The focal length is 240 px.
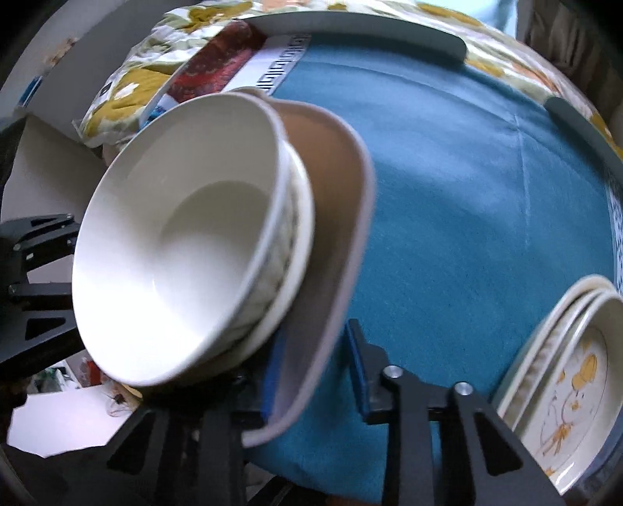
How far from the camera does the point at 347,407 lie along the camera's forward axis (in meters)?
0.12

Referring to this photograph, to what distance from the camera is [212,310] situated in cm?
10.0

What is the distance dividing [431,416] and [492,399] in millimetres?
86

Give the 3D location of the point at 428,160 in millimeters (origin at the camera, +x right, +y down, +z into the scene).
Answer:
(78, -70, 135)

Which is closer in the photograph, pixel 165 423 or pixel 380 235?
pixel 165 423

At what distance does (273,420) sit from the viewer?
64 millimetres

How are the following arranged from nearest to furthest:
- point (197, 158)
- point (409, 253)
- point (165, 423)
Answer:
point (165, 423), point (197, 158), point (409, 253)

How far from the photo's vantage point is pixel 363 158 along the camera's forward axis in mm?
74

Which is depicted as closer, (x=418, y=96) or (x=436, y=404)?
(x=436, y=404)

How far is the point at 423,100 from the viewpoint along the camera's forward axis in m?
0.14

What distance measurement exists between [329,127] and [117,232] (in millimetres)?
120

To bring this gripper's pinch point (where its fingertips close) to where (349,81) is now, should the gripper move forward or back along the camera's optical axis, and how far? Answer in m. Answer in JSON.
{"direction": "forward", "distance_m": 0.029}

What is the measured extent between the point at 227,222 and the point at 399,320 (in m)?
0.10

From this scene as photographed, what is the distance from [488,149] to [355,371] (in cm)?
18.1

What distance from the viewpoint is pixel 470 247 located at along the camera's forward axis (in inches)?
4.80

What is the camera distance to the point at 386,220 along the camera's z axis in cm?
13.3

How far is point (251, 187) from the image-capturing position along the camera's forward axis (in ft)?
0.35

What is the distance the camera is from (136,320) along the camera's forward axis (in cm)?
9.2

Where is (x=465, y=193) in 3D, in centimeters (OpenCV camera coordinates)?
(10.0, -4.7, 12.8)

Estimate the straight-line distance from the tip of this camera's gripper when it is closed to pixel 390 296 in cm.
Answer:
4.6

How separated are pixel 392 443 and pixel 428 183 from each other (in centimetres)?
14.1

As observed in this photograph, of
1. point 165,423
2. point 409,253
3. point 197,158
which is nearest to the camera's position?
point 165,423

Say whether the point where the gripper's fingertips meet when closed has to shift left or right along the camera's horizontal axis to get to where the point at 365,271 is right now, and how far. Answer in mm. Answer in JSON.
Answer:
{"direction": "right", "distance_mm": 28}

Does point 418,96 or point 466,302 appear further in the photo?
point 418,96

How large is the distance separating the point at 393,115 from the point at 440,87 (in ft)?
0.23

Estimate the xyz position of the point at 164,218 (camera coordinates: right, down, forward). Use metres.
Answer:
(-0.085, -0.027, 0.116)

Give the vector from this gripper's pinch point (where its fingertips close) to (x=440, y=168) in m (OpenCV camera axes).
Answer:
(0.084, -0.101, 0.004)
